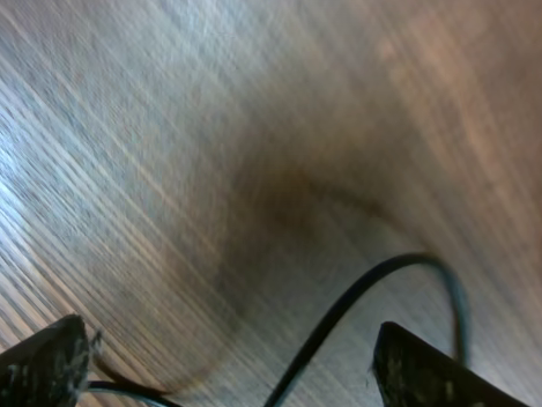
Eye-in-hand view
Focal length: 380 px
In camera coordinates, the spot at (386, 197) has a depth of 117 millimeters.
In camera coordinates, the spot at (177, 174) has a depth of 112 millimeters.
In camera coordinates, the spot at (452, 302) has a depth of 128 millimeters.
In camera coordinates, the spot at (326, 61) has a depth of 105 millimeters.
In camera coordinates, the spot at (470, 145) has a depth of 114 millimeters.
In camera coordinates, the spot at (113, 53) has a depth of 101 millimeters.
